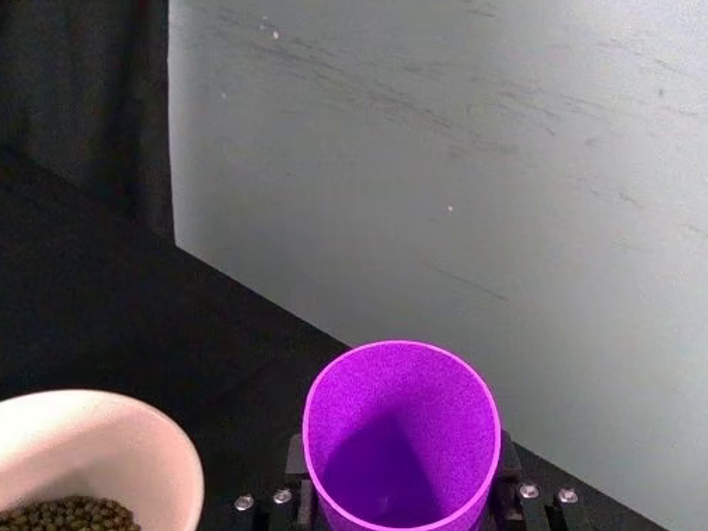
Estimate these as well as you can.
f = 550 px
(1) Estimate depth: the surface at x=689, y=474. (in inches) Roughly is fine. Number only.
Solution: 27
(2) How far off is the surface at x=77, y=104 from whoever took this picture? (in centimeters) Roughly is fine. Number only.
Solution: 82
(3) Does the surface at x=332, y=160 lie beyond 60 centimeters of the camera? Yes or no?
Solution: yes
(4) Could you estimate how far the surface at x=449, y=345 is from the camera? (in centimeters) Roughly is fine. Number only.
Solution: 80
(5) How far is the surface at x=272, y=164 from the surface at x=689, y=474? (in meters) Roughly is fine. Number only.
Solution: 0.70
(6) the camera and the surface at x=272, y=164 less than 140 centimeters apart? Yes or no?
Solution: yes
